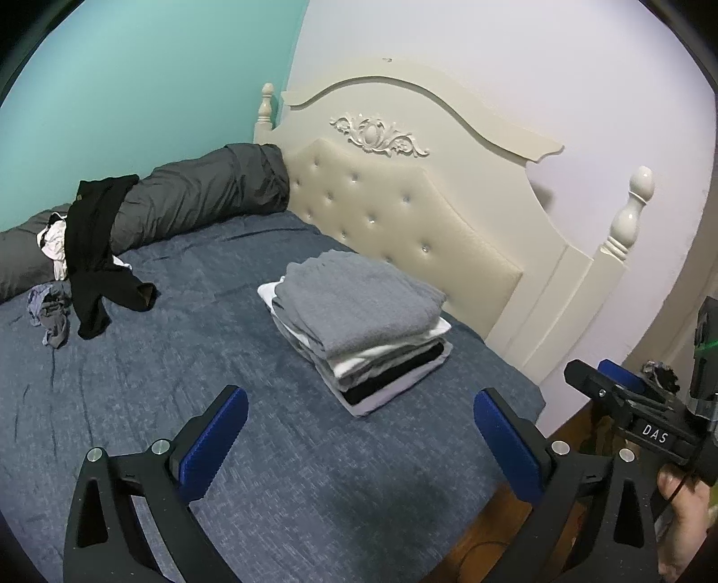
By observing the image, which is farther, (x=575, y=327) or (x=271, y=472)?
(x=575, y=327)

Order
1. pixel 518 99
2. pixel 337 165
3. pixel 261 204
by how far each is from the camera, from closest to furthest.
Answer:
1. pixel 518 99
2. pixel 337 165
3. pixel 261 204

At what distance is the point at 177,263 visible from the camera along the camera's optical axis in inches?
27.60

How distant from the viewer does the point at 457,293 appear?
67.2cm

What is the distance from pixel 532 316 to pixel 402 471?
1.490 ft

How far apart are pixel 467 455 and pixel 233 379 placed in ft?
1.504

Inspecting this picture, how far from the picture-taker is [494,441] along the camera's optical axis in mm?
90

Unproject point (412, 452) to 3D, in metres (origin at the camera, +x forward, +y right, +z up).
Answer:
(0.412, 0.088, -0.258)

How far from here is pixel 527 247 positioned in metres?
0.520

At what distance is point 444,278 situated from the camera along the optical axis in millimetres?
685

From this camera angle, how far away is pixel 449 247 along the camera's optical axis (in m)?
0.645

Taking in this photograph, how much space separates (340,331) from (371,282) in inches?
5.27

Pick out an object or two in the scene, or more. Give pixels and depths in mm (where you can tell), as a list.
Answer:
- blue bedspread (135, 382): 387 mm
- black garment (97, 250)
- rolled dark grey duvet (203, 192): 805 mm
- cream headboard (404, 216): 703 mm
- teal wall (135, 89)

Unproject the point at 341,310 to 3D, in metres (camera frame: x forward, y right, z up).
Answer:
(0.415, -0.030, -0.014)

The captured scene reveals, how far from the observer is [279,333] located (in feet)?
1.941

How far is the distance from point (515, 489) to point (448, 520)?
1.257ft

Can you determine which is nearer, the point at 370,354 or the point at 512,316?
the point at 370,354

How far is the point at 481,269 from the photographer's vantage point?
60.6cm
